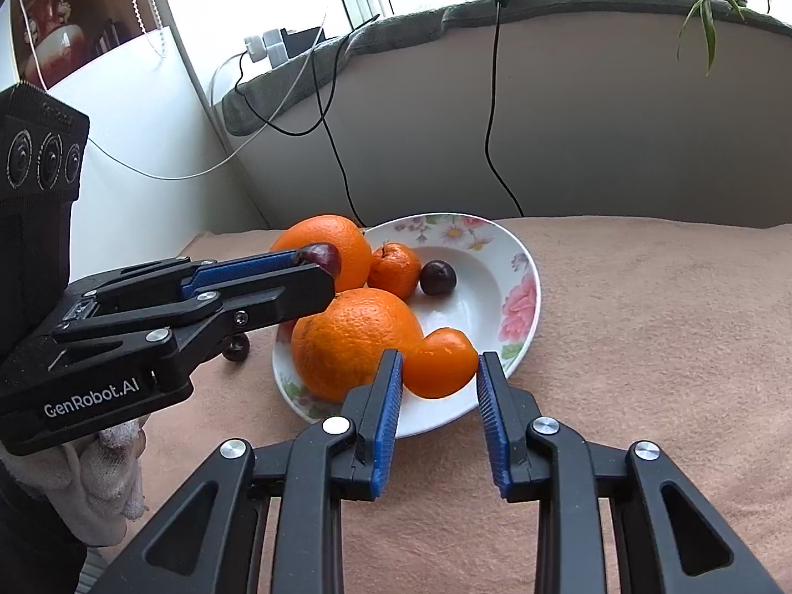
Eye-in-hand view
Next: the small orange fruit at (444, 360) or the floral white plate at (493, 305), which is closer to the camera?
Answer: The small orange fruit.
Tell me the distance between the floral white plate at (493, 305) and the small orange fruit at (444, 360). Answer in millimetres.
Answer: Around 100 mm, point to point.
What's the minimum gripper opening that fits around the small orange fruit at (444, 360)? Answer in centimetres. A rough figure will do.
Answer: 3 cm or so.
